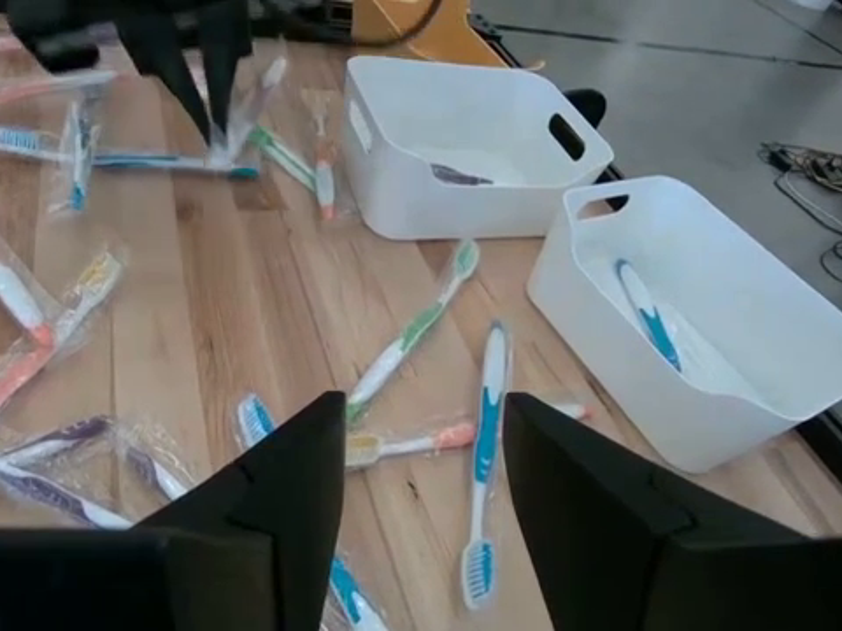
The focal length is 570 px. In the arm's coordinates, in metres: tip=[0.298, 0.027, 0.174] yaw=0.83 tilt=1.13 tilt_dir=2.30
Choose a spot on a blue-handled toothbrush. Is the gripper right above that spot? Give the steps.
Blue-handled toothbrush: pixel (486, 446)
Spot straight below the gripper: below the picture
Error right in the picture ≈ 0.092 m
Error up in the picture ≈ 0.107 m
Picture right, in the arm's axes = (cos(yaw), sin(yaw)) = (cos(0.83), sin(0.83)) = (0.675, 0.738)
Picture up, in the arm's axes = (-sin(yaw), cos(yaw)) = (-0.738, 0.675)
Move = error right × picture right + error up × picture up = 0.092 × (0.675, 0.738) + 0.107 × (-0.738, 0.675) = (-0.017, 0.140) m
New position = tip + move = (0.298, 0.027) + (-0.017, 0.140) = (0.281, 0.167) m
Distance to move = √((-0.017)² + 0.140²) = 0.141 m
Lined up (within 0.02 m)? 0.141 ≥ 0.02, so no
